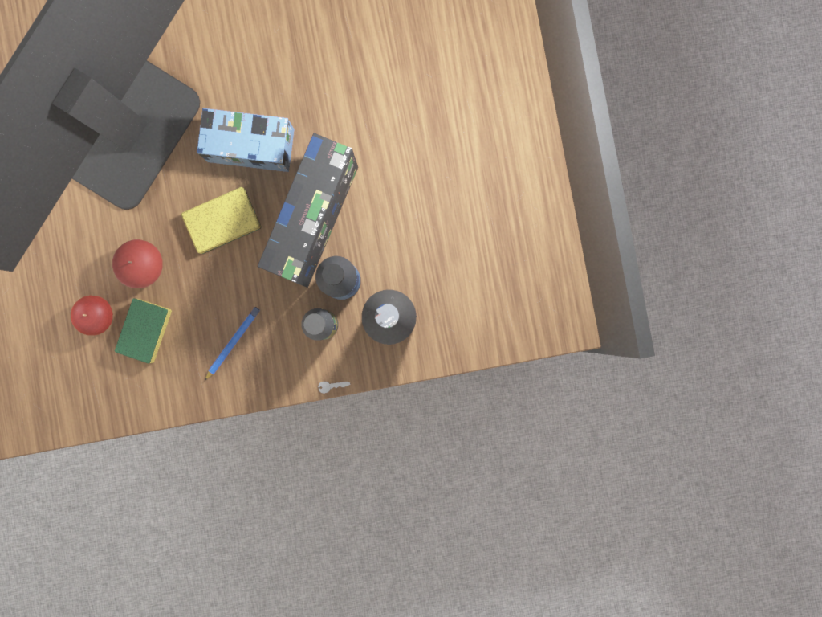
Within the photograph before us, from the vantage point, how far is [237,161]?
1495 millimetres

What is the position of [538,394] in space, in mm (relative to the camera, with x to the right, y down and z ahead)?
(296, 199, 2264)

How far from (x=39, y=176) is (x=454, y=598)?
1.387 meters

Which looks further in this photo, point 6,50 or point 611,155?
point 6,50

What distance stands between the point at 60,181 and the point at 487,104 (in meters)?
0.657

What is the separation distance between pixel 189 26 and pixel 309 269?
445mm

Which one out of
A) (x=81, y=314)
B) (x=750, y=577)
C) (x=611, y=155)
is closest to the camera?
(x=611, y=155)

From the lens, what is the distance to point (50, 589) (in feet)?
7.394

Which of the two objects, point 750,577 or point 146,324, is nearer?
point 146,324

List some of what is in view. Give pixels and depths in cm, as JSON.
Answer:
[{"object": "box", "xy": [246, 140], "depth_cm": 145.6}, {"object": "bottle", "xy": [338, 278], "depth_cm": 135.0}]

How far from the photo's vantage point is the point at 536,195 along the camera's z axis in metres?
1.535

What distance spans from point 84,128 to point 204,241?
241 millimetres

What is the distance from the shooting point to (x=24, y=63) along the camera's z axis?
114.0cm

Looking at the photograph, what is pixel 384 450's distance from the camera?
2261 millimetres

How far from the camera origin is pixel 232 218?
1.508 m

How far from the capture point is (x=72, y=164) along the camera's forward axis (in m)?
1.426

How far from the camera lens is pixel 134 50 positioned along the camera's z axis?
1.397 m

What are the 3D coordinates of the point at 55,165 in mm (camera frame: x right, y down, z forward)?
(-501, -202, 1375)
